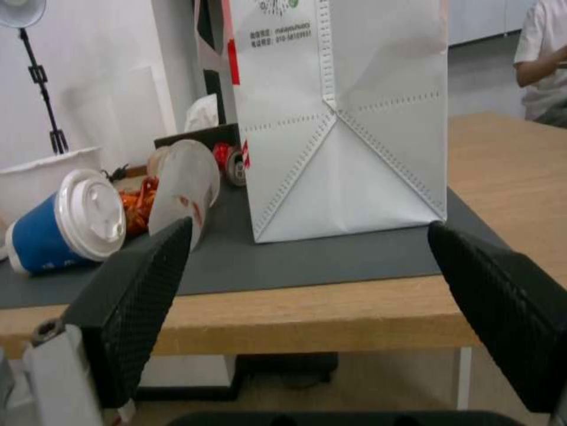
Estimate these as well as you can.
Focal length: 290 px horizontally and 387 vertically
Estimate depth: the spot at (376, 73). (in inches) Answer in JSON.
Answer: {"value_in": 9.8}
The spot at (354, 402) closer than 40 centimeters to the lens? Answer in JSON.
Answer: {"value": false}
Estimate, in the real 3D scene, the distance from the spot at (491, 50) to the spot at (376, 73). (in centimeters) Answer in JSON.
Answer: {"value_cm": 282.7}
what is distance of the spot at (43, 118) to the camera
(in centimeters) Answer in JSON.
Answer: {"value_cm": 90.4}
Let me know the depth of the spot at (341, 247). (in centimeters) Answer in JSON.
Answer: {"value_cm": 26.8}
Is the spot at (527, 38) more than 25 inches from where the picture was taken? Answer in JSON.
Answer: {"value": true}
